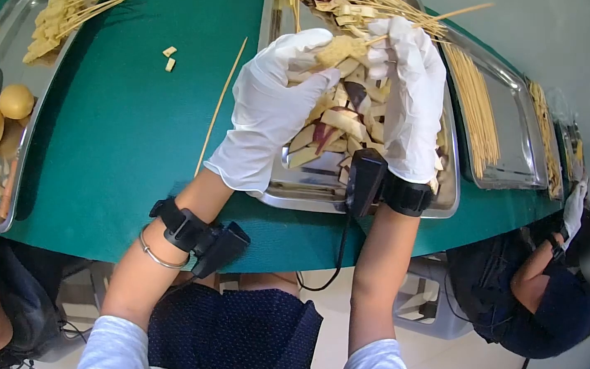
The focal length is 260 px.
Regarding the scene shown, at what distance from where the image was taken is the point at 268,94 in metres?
0.199

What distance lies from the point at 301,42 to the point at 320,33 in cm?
2.6

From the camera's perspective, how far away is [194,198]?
0.221m

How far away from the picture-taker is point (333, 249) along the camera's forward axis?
333mm

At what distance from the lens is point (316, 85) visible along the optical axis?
216mm

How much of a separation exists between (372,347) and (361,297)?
0.070 metres

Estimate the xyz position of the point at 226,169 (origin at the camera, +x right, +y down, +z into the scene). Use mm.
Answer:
(-60, -13, 217)

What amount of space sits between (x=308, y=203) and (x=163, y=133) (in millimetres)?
198

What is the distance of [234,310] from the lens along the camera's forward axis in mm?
430

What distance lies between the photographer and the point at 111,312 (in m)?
0.189

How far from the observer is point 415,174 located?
224 millimetres

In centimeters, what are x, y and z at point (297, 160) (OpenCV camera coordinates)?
(0.3, -3.0, 32.2)

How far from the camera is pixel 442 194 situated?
1.243 ft

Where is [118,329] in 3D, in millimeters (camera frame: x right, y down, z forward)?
(-163, 147, 173)

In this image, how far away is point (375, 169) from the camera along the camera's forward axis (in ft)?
0.791

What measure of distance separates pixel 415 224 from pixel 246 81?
0.235m
